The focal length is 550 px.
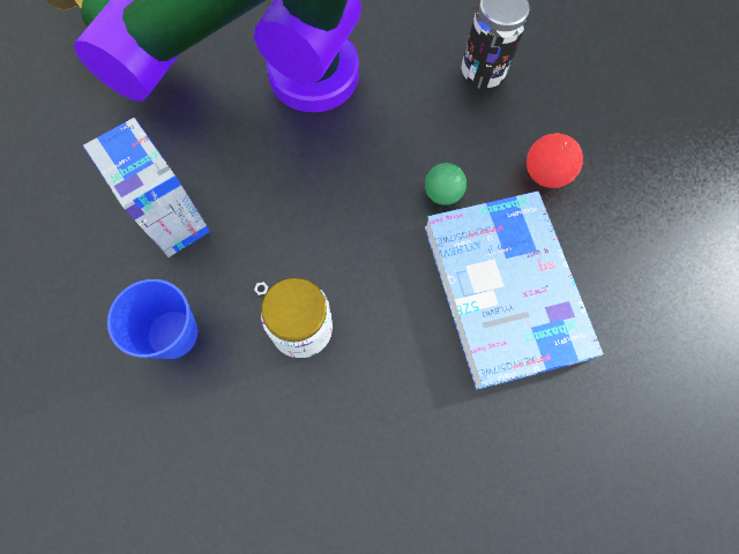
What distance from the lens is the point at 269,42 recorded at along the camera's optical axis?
71.3 centimetres

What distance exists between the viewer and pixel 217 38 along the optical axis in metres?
0.850

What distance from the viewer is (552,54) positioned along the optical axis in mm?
857

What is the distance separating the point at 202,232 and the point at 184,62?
0.958ft

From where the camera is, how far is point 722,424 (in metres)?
0.679

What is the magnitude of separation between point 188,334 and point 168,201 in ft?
0.511

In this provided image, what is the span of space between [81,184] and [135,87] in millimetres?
158

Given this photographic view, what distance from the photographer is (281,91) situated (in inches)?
30.99

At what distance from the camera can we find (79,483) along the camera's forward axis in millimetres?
638

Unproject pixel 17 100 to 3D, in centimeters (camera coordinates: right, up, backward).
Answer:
(-51.8, 26.0, -80.4)

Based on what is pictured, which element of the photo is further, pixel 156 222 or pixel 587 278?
pixel 587 278

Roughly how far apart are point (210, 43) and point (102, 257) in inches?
14.74

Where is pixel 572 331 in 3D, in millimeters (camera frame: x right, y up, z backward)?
(252, -68, -677)

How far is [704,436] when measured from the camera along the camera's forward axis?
2.210ft

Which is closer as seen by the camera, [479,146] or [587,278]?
[587,278]

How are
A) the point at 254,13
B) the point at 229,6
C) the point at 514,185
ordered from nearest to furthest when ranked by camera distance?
the point at 229,6 < the point at 514,185 < the point at 254,13

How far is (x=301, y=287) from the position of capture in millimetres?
618
